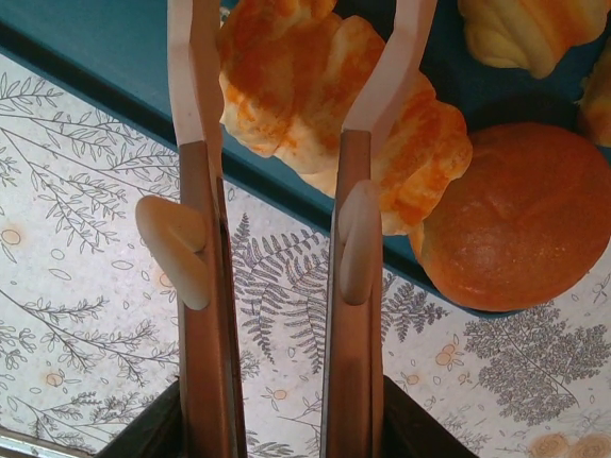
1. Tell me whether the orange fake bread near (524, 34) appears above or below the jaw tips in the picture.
Above.
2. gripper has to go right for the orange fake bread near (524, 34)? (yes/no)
Yes.
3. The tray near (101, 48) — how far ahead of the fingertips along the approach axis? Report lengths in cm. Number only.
11.8
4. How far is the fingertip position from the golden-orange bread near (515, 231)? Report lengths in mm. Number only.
134
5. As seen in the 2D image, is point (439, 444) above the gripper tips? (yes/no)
No.
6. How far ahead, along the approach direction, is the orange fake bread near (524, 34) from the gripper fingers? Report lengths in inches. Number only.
4.0
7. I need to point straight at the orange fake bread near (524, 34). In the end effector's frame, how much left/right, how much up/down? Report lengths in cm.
right 9.1, up 7.8
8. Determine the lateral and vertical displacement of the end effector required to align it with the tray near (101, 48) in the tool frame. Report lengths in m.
left 0.072, up 0.073
